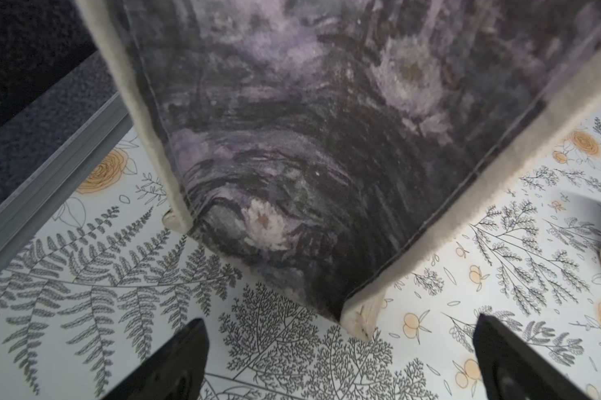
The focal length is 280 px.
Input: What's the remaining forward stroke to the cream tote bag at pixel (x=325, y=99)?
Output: 6.7 centimeters
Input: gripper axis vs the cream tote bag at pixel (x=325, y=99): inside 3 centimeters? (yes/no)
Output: No
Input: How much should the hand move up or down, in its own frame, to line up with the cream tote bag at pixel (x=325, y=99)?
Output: 5.9 centimeters up
